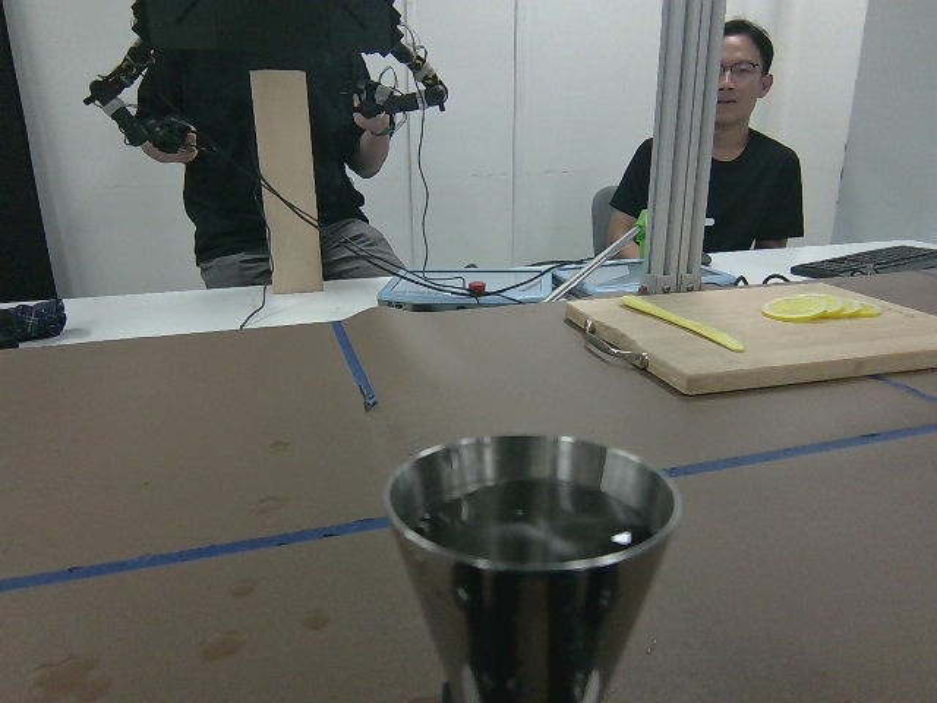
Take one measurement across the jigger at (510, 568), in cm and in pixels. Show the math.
Physical span ≈ 4.2 cm
Opposite edges: (407, 568), (656, 568)
Span in pixels = 656 - 407 = 249 px
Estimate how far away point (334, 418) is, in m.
0.488
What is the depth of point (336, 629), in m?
0.282
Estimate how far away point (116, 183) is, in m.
2.283
